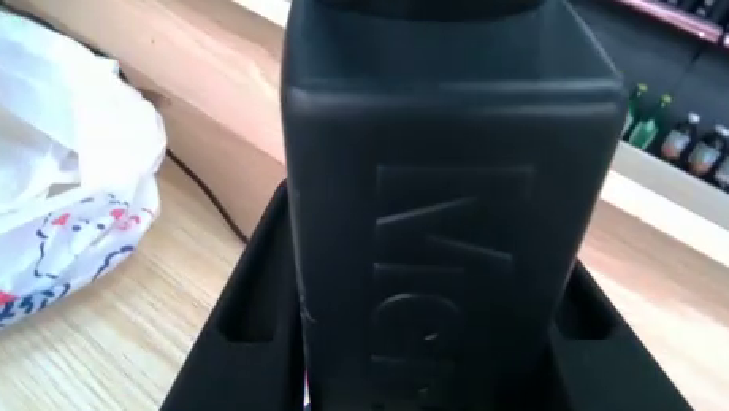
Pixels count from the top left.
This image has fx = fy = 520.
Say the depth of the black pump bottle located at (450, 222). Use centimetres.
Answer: 6.0
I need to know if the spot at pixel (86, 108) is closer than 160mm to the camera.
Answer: Nope
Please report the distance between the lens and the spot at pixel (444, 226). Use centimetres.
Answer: 6.0
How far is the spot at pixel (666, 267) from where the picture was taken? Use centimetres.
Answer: 42.4
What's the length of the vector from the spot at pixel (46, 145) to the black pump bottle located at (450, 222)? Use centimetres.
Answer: 42.5
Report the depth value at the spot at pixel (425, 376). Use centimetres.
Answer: 7.9
